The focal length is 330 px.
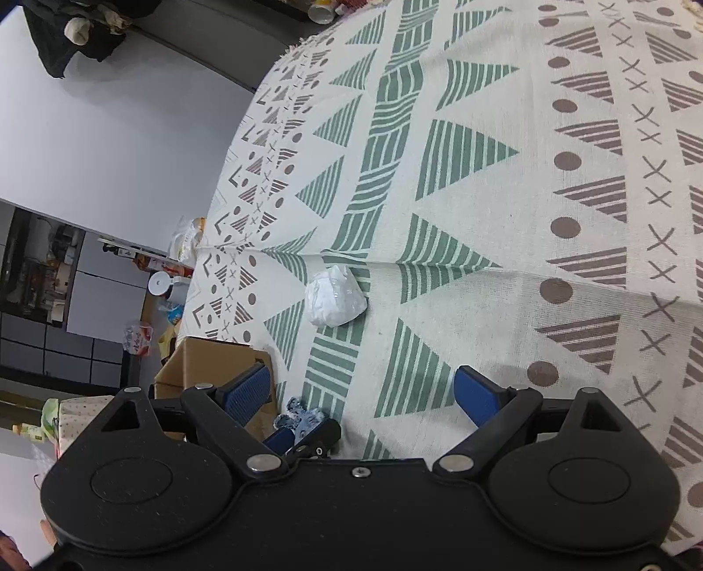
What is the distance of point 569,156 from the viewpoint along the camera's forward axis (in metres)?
0.157

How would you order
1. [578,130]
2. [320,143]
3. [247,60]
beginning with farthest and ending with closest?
[247,60], [320,143], [578,130]

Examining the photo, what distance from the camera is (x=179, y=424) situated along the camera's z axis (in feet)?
0.259

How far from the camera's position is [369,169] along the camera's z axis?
0.276 metres

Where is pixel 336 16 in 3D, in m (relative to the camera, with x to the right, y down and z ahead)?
(-0.052, -0.577, 0.512)

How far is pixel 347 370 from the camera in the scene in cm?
24.2

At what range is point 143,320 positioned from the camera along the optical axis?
84.41 inches

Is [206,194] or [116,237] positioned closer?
[116,237]

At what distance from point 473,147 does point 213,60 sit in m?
1.541

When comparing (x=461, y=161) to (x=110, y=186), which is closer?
(x=461, y=161)

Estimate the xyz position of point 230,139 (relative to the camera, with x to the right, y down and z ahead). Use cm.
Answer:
(-61.7, -71.2, 135.2)

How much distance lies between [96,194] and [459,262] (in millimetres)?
1406

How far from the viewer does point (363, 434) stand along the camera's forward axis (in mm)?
217

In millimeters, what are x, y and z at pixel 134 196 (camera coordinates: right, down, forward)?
(-939, -384, 1081)

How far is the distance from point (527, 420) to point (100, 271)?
2653 millimetres

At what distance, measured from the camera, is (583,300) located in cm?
13.7

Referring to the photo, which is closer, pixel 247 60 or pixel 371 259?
pixel 371 259

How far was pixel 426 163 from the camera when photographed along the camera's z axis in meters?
0.221

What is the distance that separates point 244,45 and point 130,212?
843 millimetres

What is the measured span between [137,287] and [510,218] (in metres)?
2.641

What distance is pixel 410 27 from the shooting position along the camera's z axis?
282 millimetres

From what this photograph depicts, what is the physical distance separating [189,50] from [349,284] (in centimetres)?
156.2

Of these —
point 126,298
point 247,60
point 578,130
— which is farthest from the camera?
point 126,298
